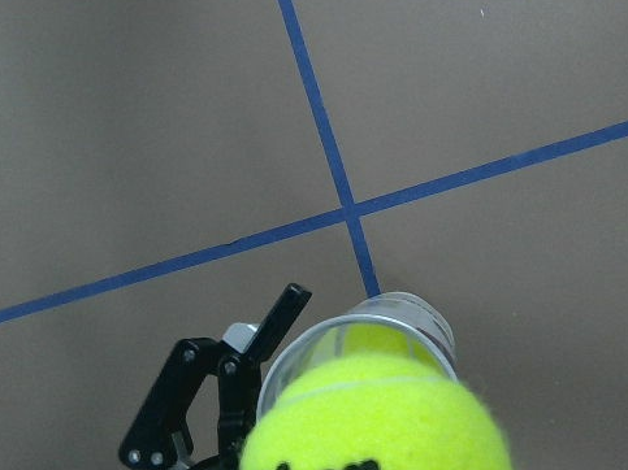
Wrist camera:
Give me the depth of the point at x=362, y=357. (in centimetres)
Close to 15.5 centimetres.
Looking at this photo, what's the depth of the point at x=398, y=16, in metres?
It's roughly 0.436 metres from the lens.
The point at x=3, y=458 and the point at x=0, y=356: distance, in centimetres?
The distance is about 8.3 centimetres.
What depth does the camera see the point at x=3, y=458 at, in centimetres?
The depth is 50.3 centimetres.
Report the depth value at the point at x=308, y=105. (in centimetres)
I'd say 45.0 centimetres.
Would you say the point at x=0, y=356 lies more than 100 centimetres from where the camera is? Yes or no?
No
